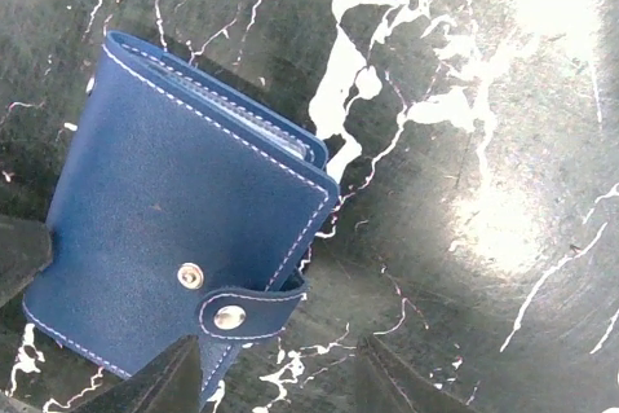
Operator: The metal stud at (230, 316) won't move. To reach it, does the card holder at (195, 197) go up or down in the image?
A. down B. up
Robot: A
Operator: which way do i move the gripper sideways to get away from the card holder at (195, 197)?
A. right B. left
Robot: A
